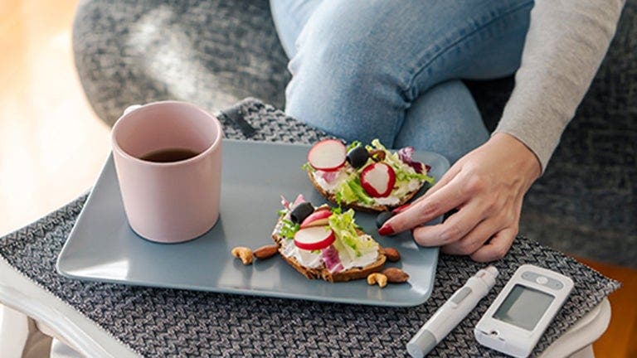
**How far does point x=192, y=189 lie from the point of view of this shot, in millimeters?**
About 1105 millimeters

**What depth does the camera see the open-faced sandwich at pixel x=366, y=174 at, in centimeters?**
About 117.5 centimeters

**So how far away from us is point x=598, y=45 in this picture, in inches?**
About 51.6 inches

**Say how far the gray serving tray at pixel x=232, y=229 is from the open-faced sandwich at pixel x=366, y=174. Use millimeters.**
About 119 millimeters

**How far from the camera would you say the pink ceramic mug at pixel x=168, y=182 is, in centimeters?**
About 109.1 centimeters

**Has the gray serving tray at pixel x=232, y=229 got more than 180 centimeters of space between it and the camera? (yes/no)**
No

